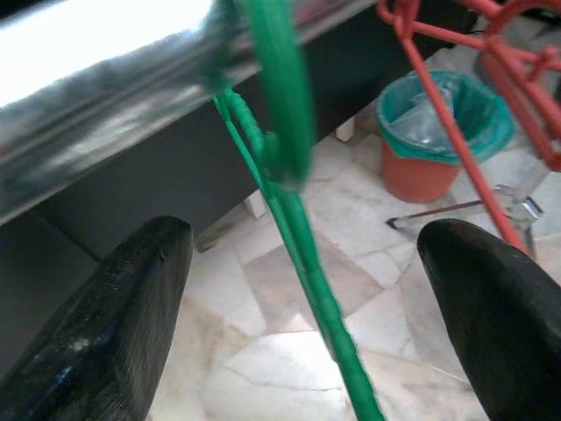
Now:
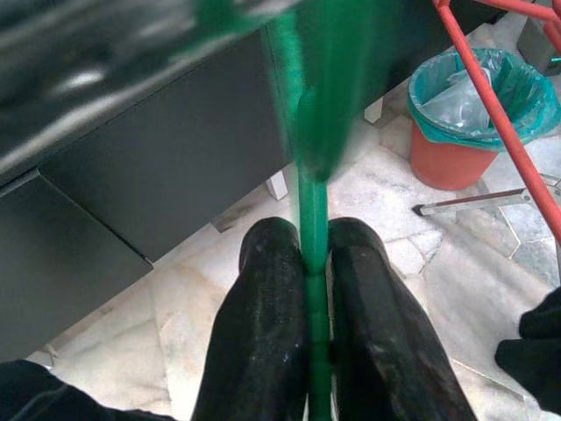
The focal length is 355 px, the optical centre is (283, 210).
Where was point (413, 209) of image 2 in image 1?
[387, 222]
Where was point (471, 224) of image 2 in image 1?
hidden
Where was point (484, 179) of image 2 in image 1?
[451, 191]
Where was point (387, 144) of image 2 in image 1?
[360, 161]
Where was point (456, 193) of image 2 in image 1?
[426, 205]
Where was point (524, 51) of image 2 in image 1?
[480, 72]
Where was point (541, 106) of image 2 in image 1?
[496, 123]
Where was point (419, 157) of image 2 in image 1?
[390, 173]
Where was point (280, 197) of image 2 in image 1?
[258, 216]
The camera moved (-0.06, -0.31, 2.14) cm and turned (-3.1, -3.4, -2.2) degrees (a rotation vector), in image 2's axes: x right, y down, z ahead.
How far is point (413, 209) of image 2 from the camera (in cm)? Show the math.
In image 1: (387, 222)
Lens distortion: small
Corrected for the turn = (387, 222) rotated by (3.1, 3.4, 2.2) degrees = (410, 207)
Shift in x = 410 − 413 = -3 px, too small to triangulate
Depth ≈ 91.3 cm
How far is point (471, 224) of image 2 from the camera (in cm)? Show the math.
In image 1: hidden, so can't triangulate
Depth ≈ 87.2 cm
